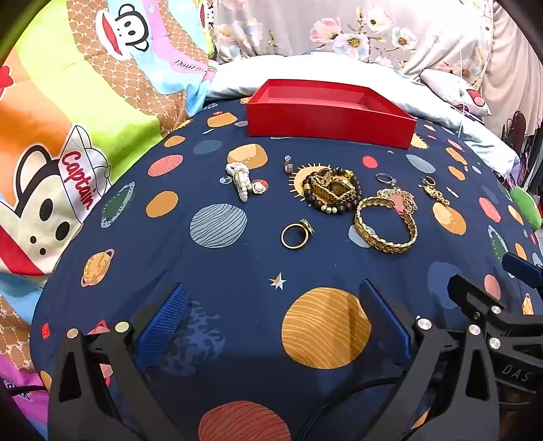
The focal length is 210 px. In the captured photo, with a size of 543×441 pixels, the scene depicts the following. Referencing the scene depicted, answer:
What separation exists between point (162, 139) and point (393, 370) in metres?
0.43

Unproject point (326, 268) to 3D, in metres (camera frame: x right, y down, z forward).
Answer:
(0.038, 0.033, 0.137)

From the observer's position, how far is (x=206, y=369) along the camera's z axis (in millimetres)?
90

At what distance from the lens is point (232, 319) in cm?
11.4

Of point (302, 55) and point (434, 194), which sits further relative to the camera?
point (302, 55)

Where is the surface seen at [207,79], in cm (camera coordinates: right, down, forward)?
(-17.7, -39.1, 46.4)

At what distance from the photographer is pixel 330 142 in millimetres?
258

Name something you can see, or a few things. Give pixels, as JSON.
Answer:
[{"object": "cartoon-monkey quilt", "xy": [68, 112]}]

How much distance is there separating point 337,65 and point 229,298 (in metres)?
1.18

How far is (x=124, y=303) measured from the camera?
0.12 meters

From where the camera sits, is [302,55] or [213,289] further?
[302,55]

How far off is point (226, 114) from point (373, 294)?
386 mm

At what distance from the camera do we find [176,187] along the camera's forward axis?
20.3 cm

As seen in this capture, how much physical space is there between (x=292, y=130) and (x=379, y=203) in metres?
0.15

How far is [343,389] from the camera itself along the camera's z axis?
0.266 feet

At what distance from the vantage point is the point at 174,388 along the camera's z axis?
0.259 ft

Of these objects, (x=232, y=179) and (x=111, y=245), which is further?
(x=232, y=179)

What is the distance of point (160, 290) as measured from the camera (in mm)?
125
